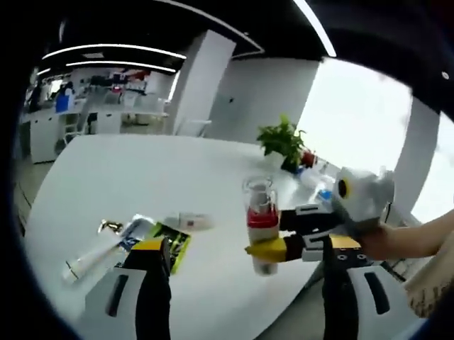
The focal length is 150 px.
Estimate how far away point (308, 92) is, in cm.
207.3
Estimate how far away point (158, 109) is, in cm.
234.9
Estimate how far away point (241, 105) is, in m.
2.92
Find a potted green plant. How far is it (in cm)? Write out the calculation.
Pixel: (281, 138)
Edges: (264, 126), (301, 157)
Span in the image = sqrt((301 - 264)**2 + (157 - 126)**2) = 48 px
Physical span ~ 34.3 cm
Depth = focal length * physical span / span in the image = 150 * 34.3 / 48 = 107.2 cm
